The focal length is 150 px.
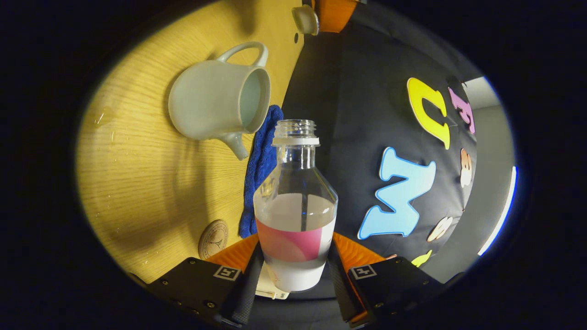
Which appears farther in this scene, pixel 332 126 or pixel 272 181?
pixel 332 126

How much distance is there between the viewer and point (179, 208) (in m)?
0.111

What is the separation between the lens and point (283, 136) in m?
0.084

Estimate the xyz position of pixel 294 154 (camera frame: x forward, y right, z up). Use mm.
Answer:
(86, 0, 10)

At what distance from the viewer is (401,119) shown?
14.36 inches

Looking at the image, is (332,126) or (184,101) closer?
(184,101)

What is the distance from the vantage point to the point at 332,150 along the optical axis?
401 mm

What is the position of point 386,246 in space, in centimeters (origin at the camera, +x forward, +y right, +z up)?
(42.4, 37.7, -36.4)

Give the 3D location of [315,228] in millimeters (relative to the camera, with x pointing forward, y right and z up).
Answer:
(79, 12, -40)

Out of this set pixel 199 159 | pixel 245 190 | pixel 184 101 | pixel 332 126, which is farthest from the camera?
pixel 332 126

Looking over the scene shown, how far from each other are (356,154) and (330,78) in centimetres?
29.6

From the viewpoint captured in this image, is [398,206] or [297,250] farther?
[398,206]

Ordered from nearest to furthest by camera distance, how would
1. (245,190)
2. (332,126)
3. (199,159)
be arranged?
1. (199,159)
2. (245,190)
3. (332,126)

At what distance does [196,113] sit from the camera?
73 mm

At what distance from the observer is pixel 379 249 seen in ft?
1.401

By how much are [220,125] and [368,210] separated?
1.531 ft

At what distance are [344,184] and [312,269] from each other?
34.2cm

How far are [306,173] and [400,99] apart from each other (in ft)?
1.756

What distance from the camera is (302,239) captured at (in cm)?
7.8

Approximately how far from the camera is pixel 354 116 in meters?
0.383

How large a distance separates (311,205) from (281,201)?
0.017 meters

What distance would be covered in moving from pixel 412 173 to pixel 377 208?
19.0cm

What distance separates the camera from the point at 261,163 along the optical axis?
11.33 inches
